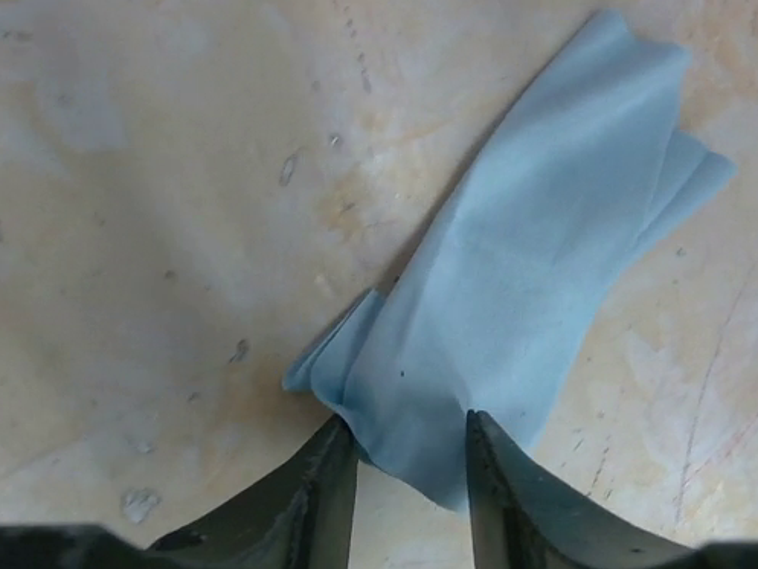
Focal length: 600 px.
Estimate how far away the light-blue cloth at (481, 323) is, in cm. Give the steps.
Physical size ≈ 12.8 cm
Edge pixels: (367, 458), (679, 91)
Size in pixels = √((679 - 367)² + (458 - 91)²) = 482 px
Distance = focal length × physical size / size in pixels = 600 × 12.8 / 482 = 15.9 cm
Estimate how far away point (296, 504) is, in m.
0.089
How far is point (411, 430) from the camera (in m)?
0.150
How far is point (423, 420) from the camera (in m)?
0.151
